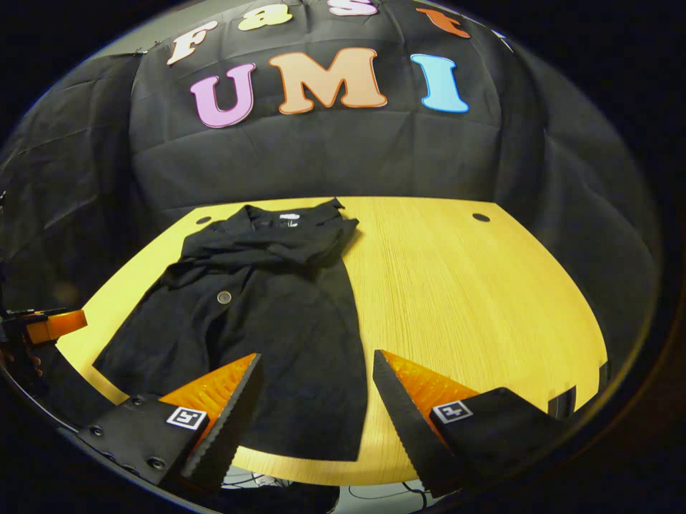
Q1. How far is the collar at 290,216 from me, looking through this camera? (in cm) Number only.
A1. 57.3

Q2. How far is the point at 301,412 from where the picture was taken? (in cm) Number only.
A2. 17.0

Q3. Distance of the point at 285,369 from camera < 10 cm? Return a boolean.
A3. false

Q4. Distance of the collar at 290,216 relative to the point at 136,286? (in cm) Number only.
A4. 40.6

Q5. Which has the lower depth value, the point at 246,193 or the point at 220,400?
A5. point at 220,400

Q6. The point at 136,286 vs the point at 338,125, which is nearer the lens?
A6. point at 136,286

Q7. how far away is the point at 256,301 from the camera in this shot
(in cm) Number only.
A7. 29.3

